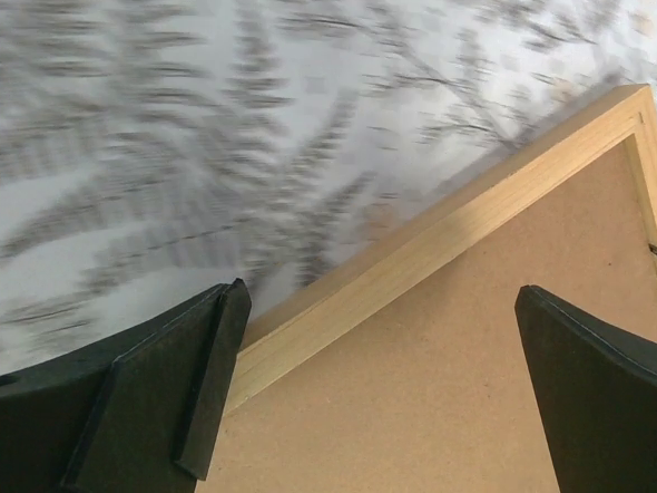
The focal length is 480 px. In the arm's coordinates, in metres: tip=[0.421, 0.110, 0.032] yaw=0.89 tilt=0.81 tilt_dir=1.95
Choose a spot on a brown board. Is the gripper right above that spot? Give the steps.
Brown board: pixel (402, 414)
Going straight down, the gripper lands at: (366, 282)
Gap right in the picture ≈ 0.020 m
Gap up in the picture ≈ -0.060 m
Picture right, in the arm's axes = (cos(yaw), sin(yaw)) = (cos(0.89), sin(0.89)) = (0.629, 0.777)
Picture up, in the arm's axes = (-sin(yaw), cos(yaw)) = (-0.777, 0.629)
Move = gap right · picture right + gap up · picture up = 0.020 · (0.629, 0.777) + (-0.060) · (-0.777, 0.629) = (0.059, -0.022) m
Goal = tip + move = (0.421, 0.110) + (0.059, -0.022) = (0.480, 0.088) m
Length of the move = √(0.059² + (-0.022)²) = 0.063 m
Lined up (within 0.02 m)? 0.063 ≥ 0.02, so no
